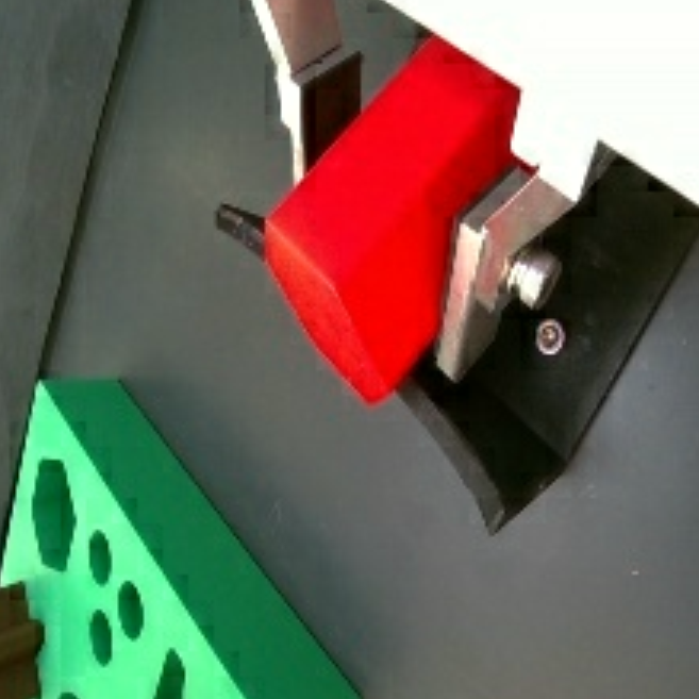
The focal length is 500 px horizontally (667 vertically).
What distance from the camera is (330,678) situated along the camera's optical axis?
226mm

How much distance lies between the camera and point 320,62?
0.14 metres

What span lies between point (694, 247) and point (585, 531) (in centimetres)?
7.9

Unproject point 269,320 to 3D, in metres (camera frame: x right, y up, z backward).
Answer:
(-0.041, 0.011, -0.262)

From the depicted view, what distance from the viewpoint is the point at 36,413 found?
0.992ft

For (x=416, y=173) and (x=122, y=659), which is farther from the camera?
(x=122, y=659)

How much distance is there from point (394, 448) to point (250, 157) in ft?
0.47

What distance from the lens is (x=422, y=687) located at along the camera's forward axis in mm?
208

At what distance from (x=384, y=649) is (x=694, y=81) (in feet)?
0.67

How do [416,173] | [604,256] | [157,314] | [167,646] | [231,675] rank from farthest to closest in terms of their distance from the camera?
[157,314] > [167,646] > [231,675] > [604,256] > [416,173]

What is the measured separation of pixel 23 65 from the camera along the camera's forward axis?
1.068 ft

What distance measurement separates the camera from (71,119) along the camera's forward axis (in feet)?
1.11

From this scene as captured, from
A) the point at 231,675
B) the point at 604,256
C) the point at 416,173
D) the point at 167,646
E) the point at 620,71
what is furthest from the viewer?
the point at 167,646

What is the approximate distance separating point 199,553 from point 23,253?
0.23m

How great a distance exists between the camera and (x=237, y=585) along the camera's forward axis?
0.24 meters

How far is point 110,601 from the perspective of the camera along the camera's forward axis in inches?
10.01

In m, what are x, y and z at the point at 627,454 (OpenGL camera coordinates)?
(0.095, -0.027, -0.167)

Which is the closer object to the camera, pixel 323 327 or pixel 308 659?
pixel 323 327

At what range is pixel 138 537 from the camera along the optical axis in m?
0.24

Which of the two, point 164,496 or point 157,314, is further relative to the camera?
point 157,314

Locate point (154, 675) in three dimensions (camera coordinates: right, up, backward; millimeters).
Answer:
(-93, -116, -233)

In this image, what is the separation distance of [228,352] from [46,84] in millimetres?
192

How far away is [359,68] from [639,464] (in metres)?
0.13
